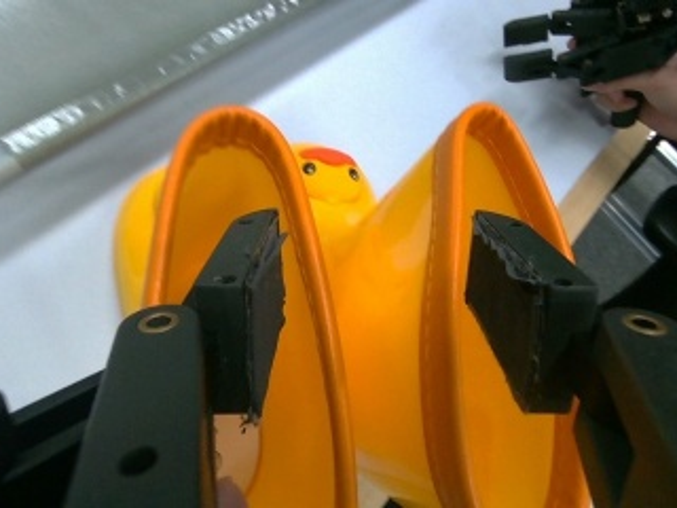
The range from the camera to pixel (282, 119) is 35 cm.
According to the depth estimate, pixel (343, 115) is 37 cm from the camera.
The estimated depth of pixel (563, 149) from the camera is 44 cm.
